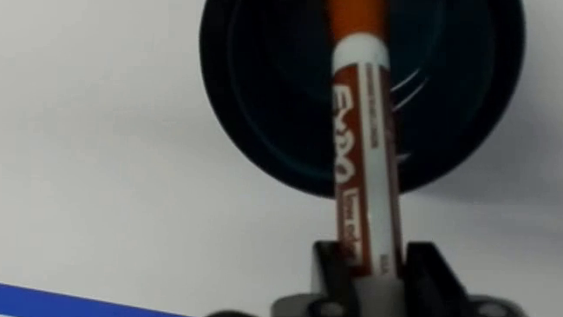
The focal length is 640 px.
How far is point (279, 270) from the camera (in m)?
0.355
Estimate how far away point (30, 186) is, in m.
0.347
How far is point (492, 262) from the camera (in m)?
0.338
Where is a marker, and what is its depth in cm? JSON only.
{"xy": [369, 226], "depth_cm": 17.8}
